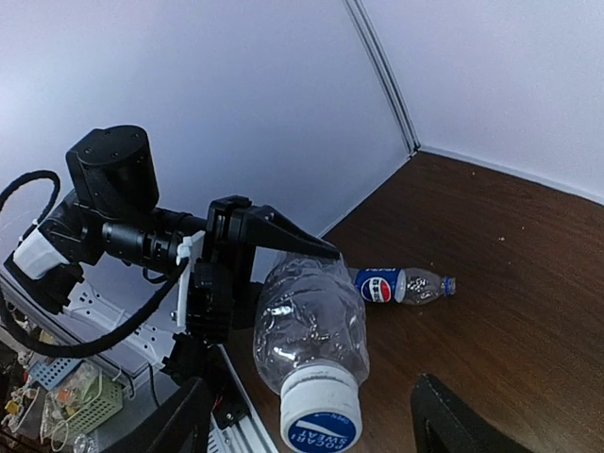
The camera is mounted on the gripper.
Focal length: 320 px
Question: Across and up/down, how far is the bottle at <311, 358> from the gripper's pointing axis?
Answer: Right 0.1 cm / down 2.0 cm.

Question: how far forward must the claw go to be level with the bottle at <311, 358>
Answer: 3.6 cm.

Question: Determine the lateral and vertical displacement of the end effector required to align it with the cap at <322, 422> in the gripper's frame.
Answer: Right 0.4 cm / down 1.4 cm.

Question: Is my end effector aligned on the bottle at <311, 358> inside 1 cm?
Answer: No.

